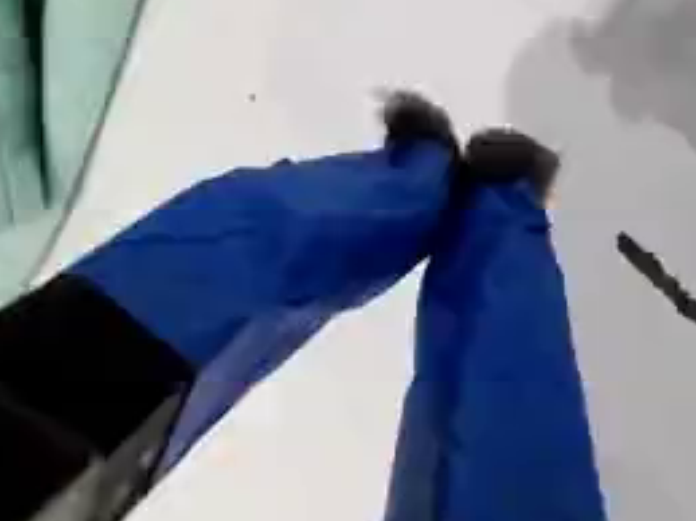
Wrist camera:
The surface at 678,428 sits 6.9 inches from the camera.
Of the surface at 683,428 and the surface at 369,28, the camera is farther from the surface at 369,28.
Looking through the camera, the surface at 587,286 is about 7.2 inches away.
